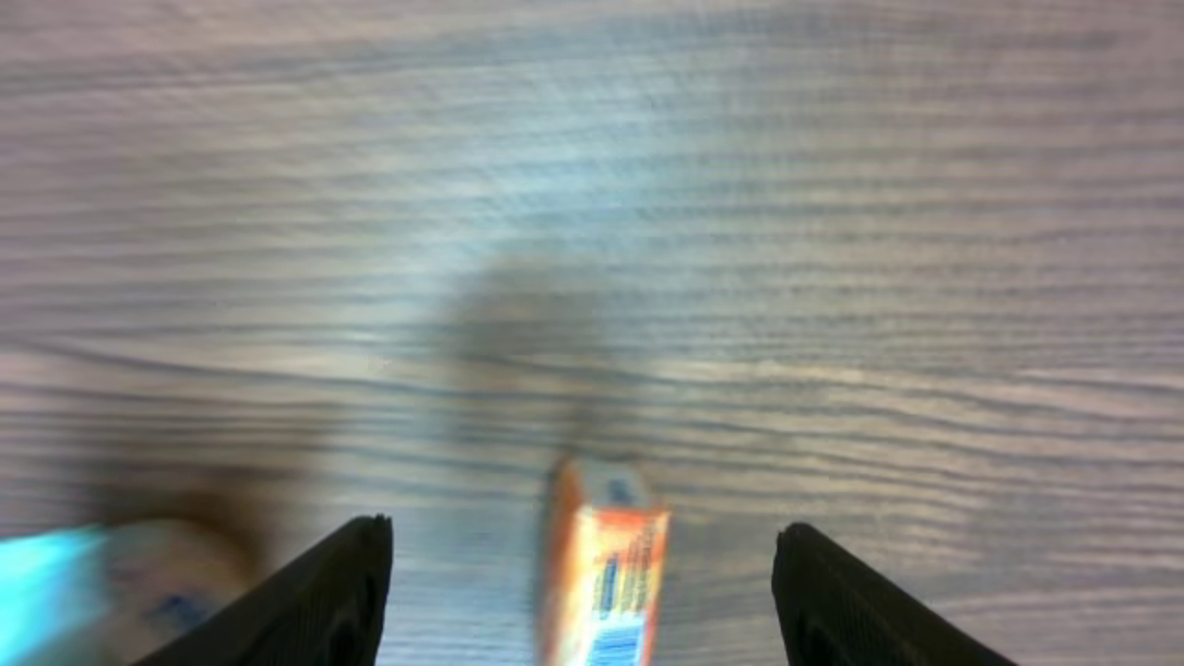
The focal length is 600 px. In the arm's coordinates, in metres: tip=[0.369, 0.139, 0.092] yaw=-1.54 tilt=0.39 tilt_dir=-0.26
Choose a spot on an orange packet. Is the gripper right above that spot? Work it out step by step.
Orange packet: at (611, 518)
Where the gripper would land: (552, 418)
Error right in the image ~ 0.012 m
Error up in the image ~ -0.013 m
Image right, in the arm's axes = (cos(yaw), sin(yaw)) = (cos(-1.54), sin(-1.54)) = (0.031, -1.000)
Image up, in the arm's axes = (-sin(yaw), cos(yaw)) = (1.000, 0.031)
Move = error right * image right + error up * image up = 0.012 * (0.031, -1.000) + (-0.013) * (1.000, 0.031) = (-0.013, -0.012) m
New position = tip + move = (0.369, 0.139) + (-0.013, -0.012) = (0.356, 0.127) m
Distance to move = sqrt((-0.013)**2 + (-0.012)**2) = 0.018 m
Lined up (within 0.02 m)? 0.018 < 0.02, so yes
